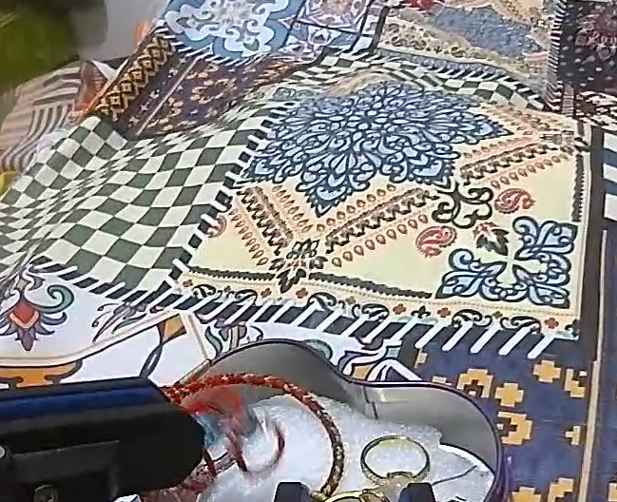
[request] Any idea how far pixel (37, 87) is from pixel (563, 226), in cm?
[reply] approx 111.1 cm
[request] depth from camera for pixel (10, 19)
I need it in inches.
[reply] Somewhere near 56.1 in.
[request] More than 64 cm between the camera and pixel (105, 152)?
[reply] no
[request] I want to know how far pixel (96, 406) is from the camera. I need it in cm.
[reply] Close to 11.6 cm.
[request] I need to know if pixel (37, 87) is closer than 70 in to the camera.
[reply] yes
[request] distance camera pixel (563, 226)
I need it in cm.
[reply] Roughly 23.4 cm from the viewpoint.
